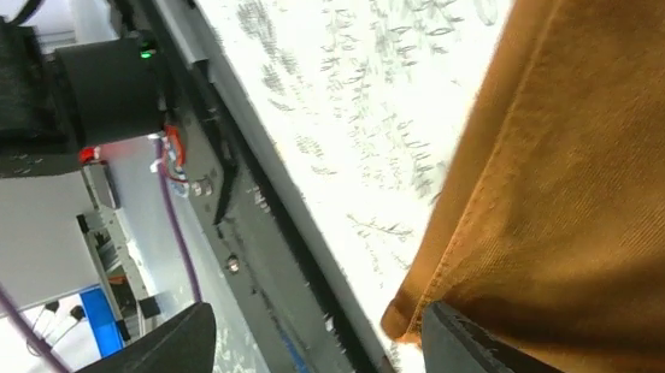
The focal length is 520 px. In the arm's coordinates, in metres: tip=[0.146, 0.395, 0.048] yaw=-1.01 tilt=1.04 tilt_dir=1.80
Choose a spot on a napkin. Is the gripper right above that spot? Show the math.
Napkin: at (648, 169)
Where the gripper would land: (407, 273)
Offset right in the image ≈ 0.056 m
Offset up in the image ≈ 0.057 m
Image right, in the arm's axes = (cos(yaw), sin(yaw)) = (cos(-1.01), sin(-1.01)) = (0.532, -0.847)
Image up, in the arm's axes = (-sin(yaw), cos(yaw)) = (0.847, 0.532)
Move = offset right × image right + offset up × image up = 0.056 × (0.532, -0.847) + 0.057 × (0.847, 0.532) = (0.078, -0.017) m
New position = tip + move = (0.146, 0.395) + (0.078, -0.017) = (0.224, 0.378) m
Length of the move = √(0.078² + (-0.017)²) = 0.080 m
Lined up (within 0.02 m)? 0.080 ≥ 0.02, so no
